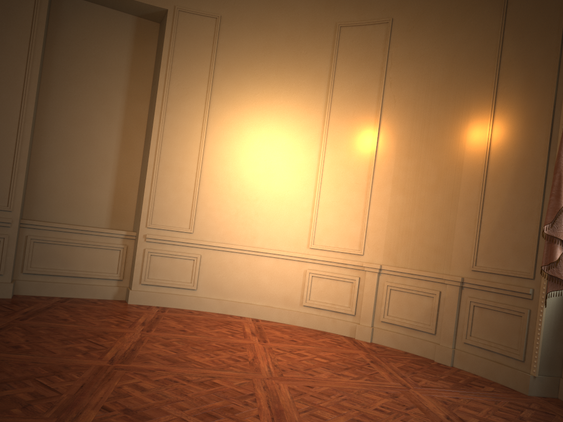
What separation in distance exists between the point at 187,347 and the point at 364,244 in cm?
242

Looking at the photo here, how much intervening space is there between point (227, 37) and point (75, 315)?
3.84 m

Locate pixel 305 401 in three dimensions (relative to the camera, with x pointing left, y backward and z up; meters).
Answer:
(-0.16, -3.19, -1.26)

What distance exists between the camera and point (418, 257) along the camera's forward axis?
17.3 ft

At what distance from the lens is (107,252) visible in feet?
20.7

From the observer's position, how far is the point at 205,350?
4.27 m

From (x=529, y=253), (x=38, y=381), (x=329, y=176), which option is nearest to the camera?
(x=38, y=381)

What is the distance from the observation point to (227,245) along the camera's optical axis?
627cm

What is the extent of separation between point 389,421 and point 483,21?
4.10m

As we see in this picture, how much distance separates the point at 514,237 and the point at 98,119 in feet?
17.0

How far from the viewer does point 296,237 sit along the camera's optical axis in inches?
242

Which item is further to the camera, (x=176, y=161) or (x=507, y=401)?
(x=176, y=161)

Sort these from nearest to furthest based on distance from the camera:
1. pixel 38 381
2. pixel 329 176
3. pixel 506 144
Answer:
pixel 38 381 < pixel 506 144 < pixel 329 176

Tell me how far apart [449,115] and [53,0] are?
4975mm

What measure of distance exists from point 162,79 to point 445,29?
343 cm

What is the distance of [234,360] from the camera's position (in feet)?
13.3

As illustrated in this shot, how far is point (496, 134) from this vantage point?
187 inches

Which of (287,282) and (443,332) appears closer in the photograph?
(443,332)

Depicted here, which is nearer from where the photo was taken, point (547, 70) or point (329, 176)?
point (547, 70)

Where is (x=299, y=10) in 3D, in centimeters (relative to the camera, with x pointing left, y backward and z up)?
(-24, -639, 255)

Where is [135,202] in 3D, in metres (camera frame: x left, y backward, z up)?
(1.95, -6.73, 0.10)

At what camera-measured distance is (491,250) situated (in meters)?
4.60

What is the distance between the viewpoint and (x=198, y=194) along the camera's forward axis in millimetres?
6358
